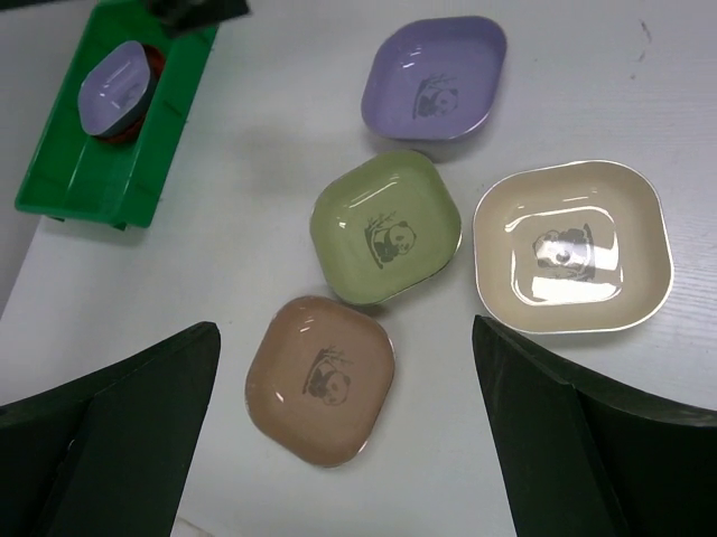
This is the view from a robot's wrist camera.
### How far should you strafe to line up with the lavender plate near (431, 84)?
Right: 0.09 m

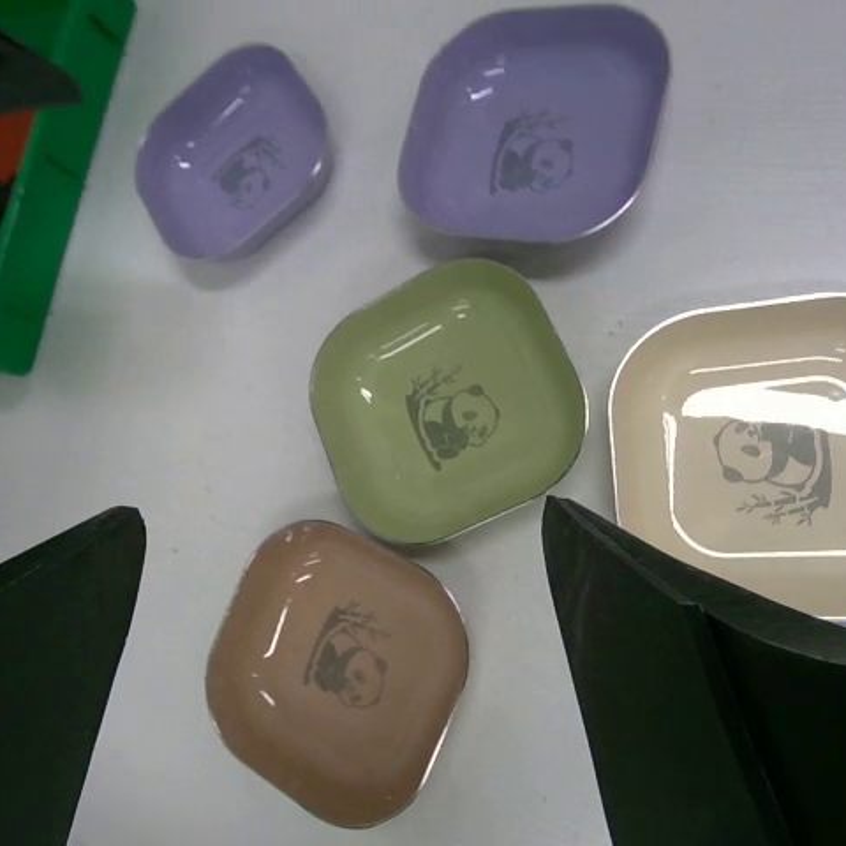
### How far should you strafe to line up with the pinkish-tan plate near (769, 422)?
Right: 0.20 m

